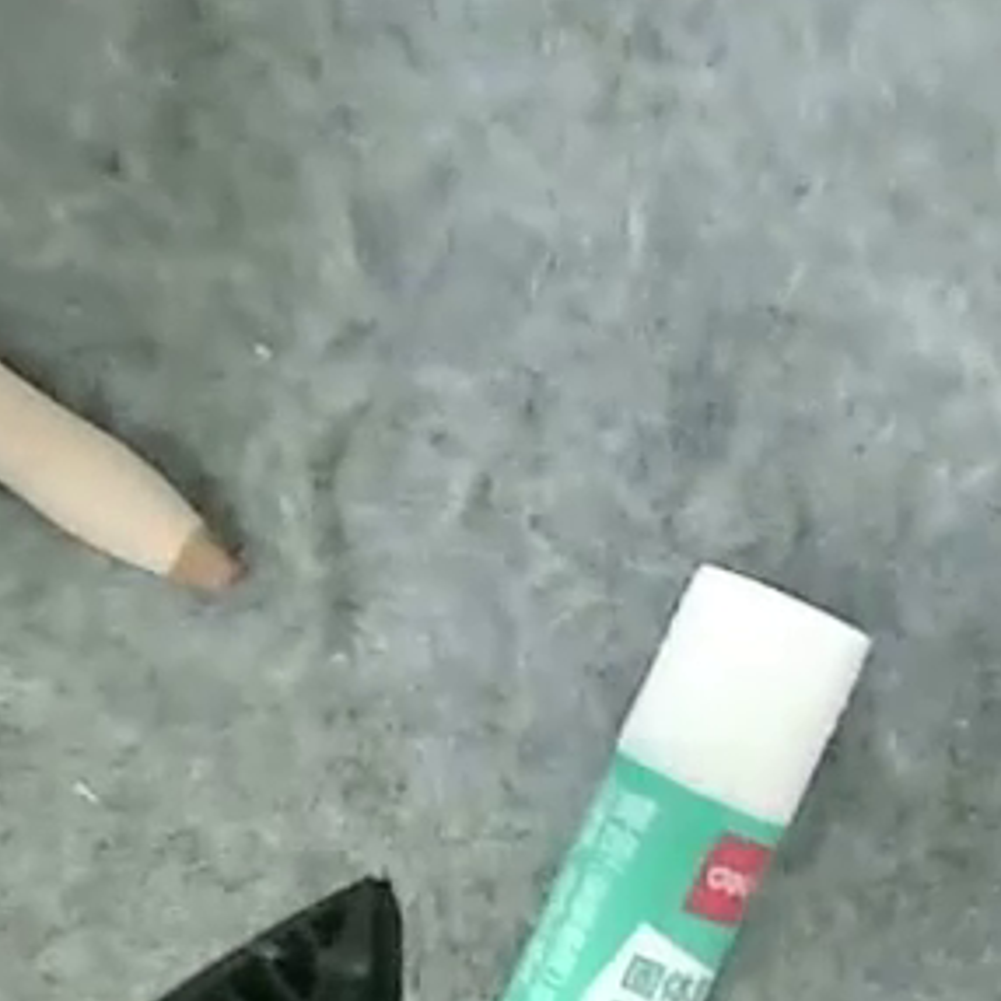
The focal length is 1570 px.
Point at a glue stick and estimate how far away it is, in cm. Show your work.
Position in the image: (750, 684)
Edge pixels: (542, 920), (704, 994)
Size in pixels = sqrt((704 - 542)^2 + (994 - 920)^2) = 178 px
Physical size ≈ 1.9 cm
Distance = focal length * physical size / size in pixels = 1570 * 1.9 / 178 = 16.8 cm
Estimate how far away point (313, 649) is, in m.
0.181
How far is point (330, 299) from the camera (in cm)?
18.1
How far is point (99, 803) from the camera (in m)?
0.181
